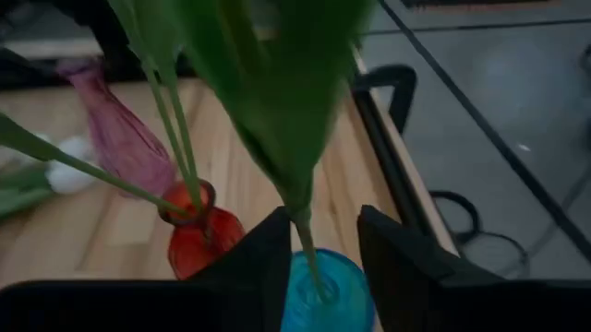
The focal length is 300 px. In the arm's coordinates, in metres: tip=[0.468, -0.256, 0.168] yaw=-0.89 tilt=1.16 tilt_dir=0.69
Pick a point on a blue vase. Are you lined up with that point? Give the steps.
Blue vase: pixel (331, 293)
Spot straight below the gripper: (327, 217)
Offset right in the image ≈ 0.007 m
Offset up in the image ≈ 0.006 m, after correcting for the viewing angle (in raw pixels, the point is below the landing spot)
Image right, in the arm's axes = (cos(yaw), sin(yaw)) = (cos(-0.89), sin(-0.89)) = (0.629, -0.777)
Image up, in the arm's axes = (-sin(yaw), cos(yaw)) = (0.777, 0.629)
Move = offset right × image right + offset up × image up = 0.007 × (0.629, -0.777) + 0.006 × (0.777, 0.629) = (0.009, -0.002) m
New position = tip + move = (0.468, -0.256) + (0.009, -0.002) = (0.477, -0.258) m
Length of the move = √(0.009² + (-0.002)²) = 0.009 m
Lined up (within 0.02 m)? 0.009 < 0.02, so yes
